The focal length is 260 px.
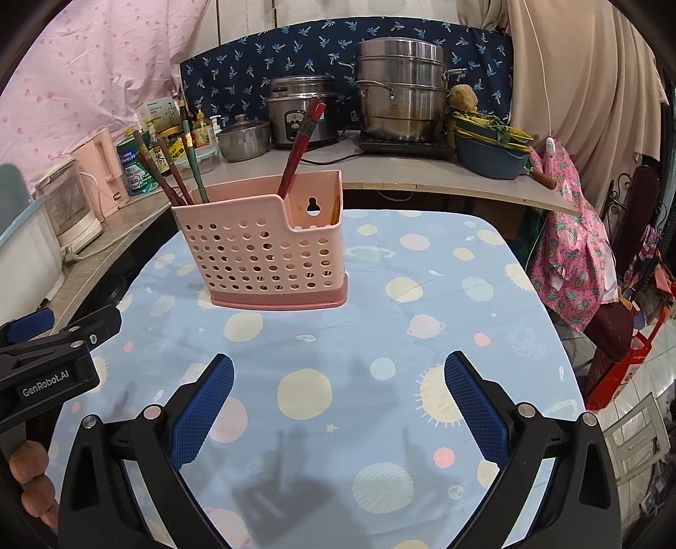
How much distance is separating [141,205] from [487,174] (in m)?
0.914

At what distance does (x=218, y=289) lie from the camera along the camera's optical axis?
12.29 inches

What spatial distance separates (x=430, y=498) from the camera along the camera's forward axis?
14.8cm

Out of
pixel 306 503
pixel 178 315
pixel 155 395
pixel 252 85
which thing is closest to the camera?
pixel 306 503

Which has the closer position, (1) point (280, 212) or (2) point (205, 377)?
(2) point (205, 377)

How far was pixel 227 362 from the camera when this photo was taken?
104 mm

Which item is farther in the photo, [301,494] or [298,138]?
[298,138]

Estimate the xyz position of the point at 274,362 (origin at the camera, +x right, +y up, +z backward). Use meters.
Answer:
(-0.068, -0.083, -0.259)

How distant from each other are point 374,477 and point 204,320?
0.885ft

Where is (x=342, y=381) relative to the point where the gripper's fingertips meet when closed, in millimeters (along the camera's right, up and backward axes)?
(1, -58, -110)

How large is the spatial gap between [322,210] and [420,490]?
30.0 cm

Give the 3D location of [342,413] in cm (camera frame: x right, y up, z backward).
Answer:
(0.3, -11.7, -21.5)

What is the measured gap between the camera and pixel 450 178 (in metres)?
0.561

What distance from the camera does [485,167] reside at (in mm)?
565

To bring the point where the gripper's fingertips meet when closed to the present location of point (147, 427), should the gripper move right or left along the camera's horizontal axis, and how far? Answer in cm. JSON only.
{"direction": "left", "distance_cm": 6.0}

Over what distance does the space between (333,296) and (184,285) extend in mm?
243

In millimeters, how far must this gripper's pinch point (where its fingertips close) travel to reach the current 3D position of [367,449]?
122

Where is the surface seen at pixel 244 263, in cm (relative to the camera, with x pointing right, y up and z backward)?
(-10.5, 2.2, -27.5)

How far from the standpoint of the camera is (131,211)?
19.26 inches

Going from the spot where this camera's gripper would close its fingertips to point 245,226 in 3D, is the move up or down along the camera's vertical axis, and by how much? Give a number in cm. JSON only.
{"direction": "up", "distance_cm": 9.4}

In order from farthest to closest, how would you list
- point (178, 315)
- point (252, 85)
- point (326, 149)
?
point (252, 85), point (326, 149), point (178, 315)

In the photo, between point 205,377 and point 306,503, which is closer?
point 205,377

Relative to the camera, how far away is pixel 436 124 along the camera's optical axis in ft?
2.074

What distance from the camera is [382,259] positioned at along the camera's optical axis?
37.6 centimetres

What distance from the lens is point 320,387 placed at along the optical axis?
23.6 centimetres

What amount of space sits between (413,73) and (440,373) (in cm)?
70.2

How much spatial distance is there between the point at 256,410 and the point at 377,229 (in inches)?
13.35
